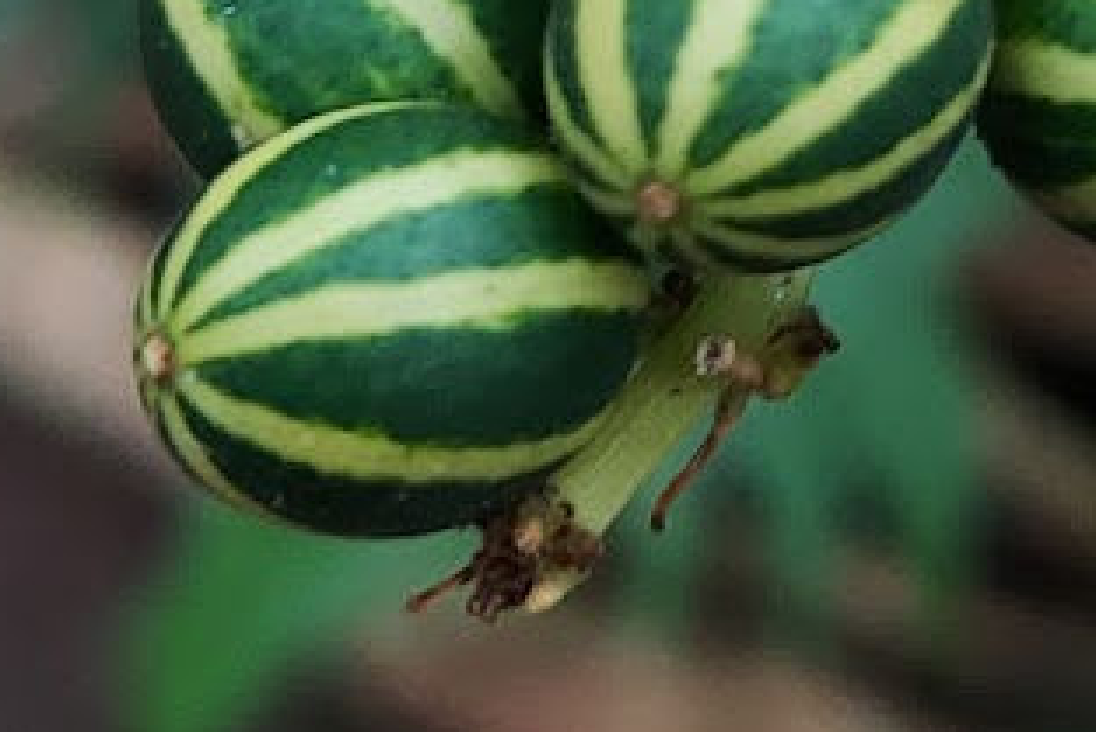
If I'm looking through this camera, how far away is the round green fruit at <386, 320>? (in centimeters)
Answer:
12.6 cm
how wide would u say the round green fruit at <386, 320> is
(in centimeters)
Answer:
1.1 cm
